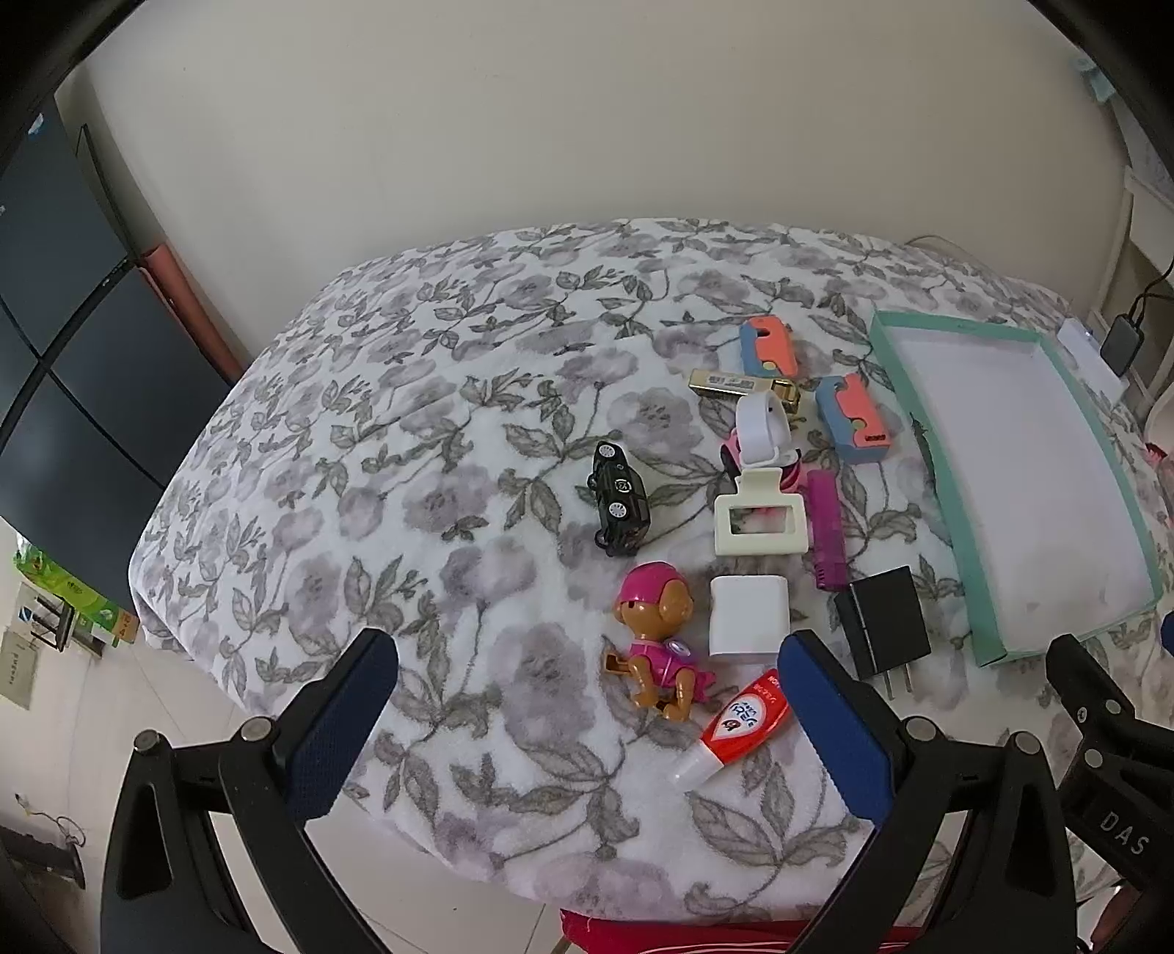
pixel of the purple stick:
(824, 529)
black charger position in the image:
(883, 626)
